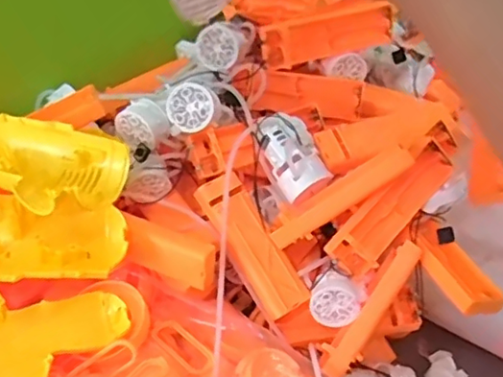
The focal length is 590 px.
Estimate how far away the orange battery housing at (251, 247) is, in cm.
42.4
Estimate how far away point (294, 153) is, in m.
0.416
